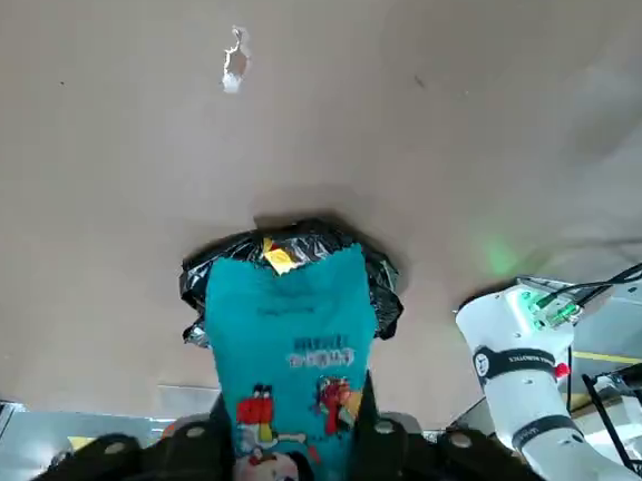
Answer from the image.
Q: Of the spot at pixel (64, 393) and the spot at pixel (37, 150), which has the smaller depth? Reply in plain English.
A: Out of the spot at pixel (64, 393) and the spot at pixel (37, 150), closest to the camera is the spot at pixel (37, 150).
Q: which of the spot at pixel (137, 222) and the spot at pixel (474, 442) does the camera see from farther away
Reply in plain English.
A: For the spot at pixel (137, 222) versus the spot at pixel (474, 442), the deeper object is the spot at pixel (137, 222).
Q: what depth is the spot at pixel (116, 86) at
(Unit: cm) Reply in plain English.
A: Looking through the camera, the spot at pixel (116, 86) is about 47.7 centimetres away.
Q: The spot at pixel (492, 197) is less than 90 centimetres from camera, true? Yes or no?
A: yes
